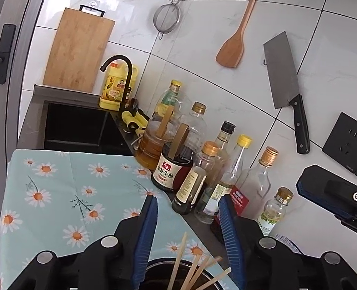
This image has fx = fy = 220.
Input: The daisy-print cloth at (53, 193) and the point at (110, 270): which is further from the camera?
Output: the daisy-print cloth at (53, 193)
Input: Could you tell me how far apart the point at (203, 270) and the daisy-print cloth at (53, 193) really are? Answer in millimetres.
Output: ~381 millimetres
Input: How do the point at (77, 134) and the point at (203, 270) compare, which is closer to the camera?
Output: the point at (203, 270)
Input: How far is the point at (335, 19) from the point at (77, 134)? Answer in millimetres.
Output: ~1078 millimetres
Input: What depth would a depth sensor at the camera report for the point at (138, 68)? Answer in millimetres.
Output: ~1065 millimetres
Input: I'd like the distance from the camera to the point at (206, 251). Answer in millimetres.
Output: ~451 millimetres
